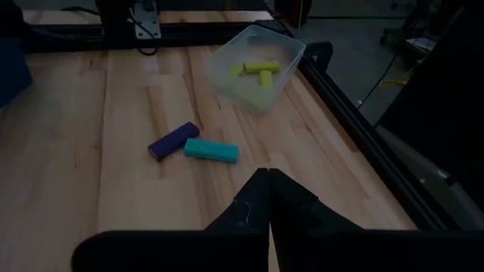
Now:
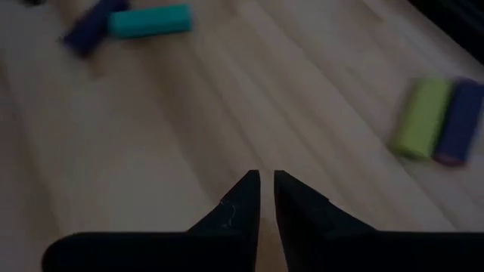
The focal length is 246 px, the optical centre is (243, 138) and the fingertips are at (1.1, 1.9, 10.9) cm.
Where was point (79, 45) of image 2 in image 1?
[157, 153]
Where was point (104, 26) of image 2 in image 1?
[180, 145]
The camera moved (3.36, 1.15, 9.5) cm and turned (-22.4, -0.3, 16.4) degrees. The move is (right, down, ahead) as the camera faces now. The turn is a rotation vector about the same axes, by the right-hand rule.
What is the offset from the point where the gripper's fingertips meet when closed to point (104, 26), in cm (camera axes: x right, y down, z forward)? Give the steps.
Same point in image 1: (180, 145)
Lens distortion: small
With the camera's turn undone = (180, 145) rotated by (22.4, 0.3, -16.4) degrees = (169, 65)
Parallax in x = 169 - 104 = 65 px
Pixels from centre = 169 - 243 = -74 px
Depth = (focal length * move right - pixels from centre * move ahead) / parallax = (246 * 3.36 - (-74) * 9.5) / 65 = (826.56 - (-703)) / 65 = 1529.56 / 65 = 23.5 cm
Right of the camera: about -13.5 cm
Down from the camera: about -10.8 cm
Offset = (right, down, depth) - fingertips = (-13.5, -10.8, 23.5) - (1.1, 1.9, 10.9) = (-14.6, -12.7, 12.6) cm
Between the fingers? no
